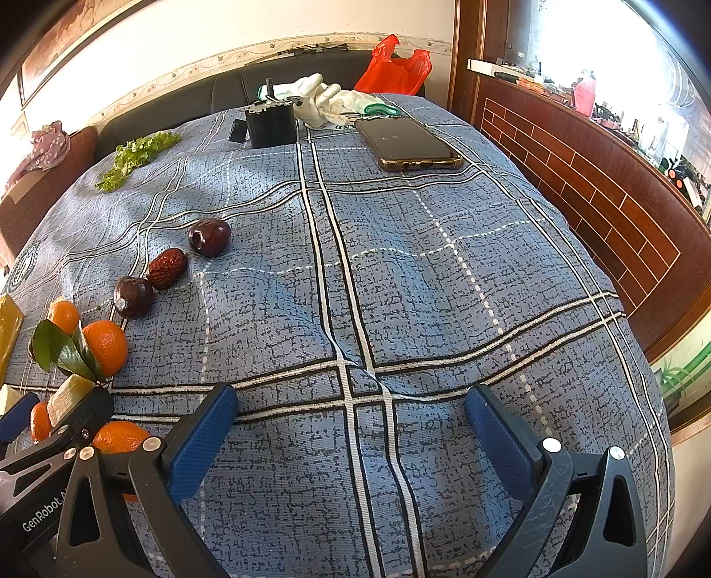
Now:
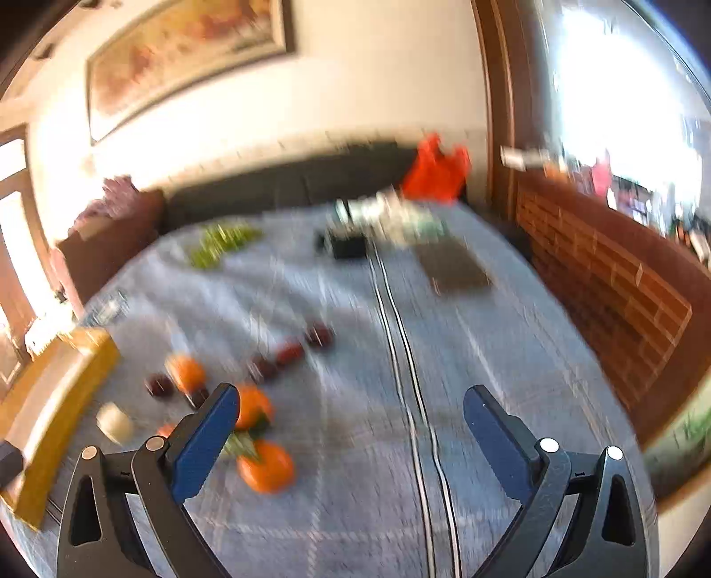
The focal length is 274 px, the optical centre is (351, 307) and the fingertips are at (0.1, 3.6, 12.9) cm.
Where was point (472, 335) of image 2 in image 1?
[440, 221]
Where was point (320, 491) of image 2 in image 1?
[203, 500]
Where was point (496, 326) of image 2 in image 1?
[473, 211]
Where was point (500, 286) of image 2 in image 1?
[471, 162]
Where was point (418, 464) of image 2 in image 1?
[358, 459]
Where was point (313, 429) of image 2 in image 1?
[187, 385]
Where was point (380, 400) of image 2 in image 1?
[289, 332]
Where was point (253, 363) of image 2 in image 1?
[118, 288]
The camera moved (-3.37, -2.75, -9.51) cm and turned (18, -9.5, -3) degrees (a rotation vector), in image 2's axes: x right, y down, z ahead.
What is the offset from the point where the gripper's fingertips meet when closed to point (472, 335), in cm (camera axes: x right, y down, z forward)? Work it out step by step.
Same point in image 1: (440, 221)
Lens distortion: too large to triangulate
Depth by eye ≈ 25.8 cm
Right of the camera ≈ 12.3 cm
Down from the camera ≈ 2.9 cm
Offset = (right, down, depth) - fingertips = (12.3, 2.9, 25.8) - (0.1, 3.6, 12.9) = (12.2, -0.7, 12.9) cm
If I closed now, would that point be between the fingertips? no
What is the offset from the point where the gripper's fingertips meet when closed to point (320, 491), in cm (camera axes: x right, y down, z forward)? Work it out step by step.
Same point in image 1: (203, 500)
Lens distortion: large, but it has little effect on this depth
With the camera's turn undone = (203, 500) rotated by (-18, 9.5, 3) degrees = (206, 632)
Disparity in y = 632 - 491 = 141 px
Pixels from centre = 632 - 307 = 325 px
Depth = (focal length × move down - pixels from centre × move ahead) / disparity = (274 × (-2.75) - 325 × (-9.51)) / 141 = (-753.5 - (-3090.75)) / 141 = 2337.25 / 141 = 16.6 cm
Right of the camera ≈ -2.3 cm
Down from the camera ≈ 13.5 cm
Offset = (right, down, depth) - fingertips = (-2.3, 13.5, 16.6) - (0.1, 3.6, 12.9) = (-2.4, 9.9, 3.7) cm
If I closed now, would that point be between the fingertips? no
